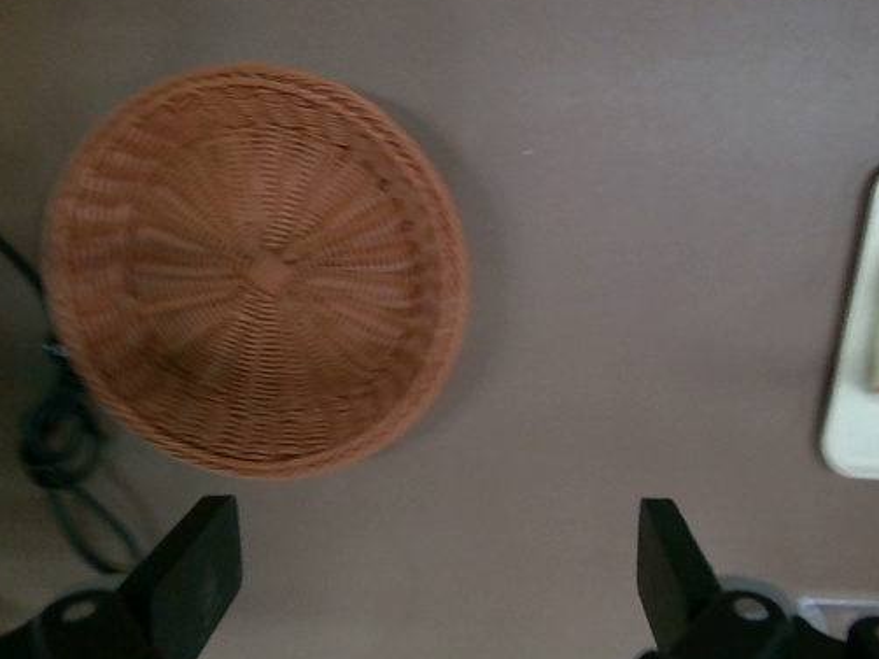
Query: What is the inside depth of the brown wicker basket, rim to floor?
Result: 1.7 inches
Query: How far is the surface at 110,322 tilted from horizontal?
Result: 57 deg
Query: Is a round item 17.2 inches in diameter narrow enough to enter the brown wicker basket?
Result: No
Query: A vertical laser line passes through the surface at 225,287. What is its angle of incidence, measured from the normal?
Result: 1 deg
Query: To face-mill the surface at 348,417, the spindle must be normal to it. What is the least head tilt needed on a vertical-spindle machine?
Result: 51 deg
